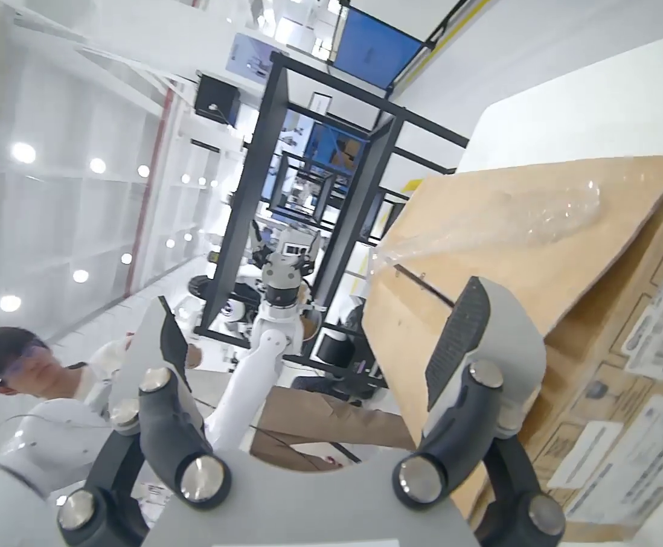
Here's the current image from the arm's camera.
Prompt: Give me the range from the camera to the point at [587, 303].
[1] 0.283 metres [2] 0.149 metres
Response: 2

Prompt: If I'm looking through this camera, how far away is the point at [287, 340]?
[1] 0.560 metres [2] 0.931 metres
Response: 1

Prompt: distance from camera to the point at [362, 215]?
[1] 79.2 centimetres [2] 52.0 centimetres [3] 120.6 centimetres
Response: 1

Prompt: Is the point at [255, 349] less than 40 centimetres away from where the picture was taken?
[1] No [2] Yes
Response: 1

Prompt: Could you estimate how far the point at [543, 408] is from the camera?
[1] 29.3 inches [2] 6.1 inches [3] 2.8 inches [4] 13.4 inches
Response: 2

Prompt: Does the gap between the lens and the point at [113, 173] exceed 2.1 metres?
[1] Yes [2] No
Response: 1

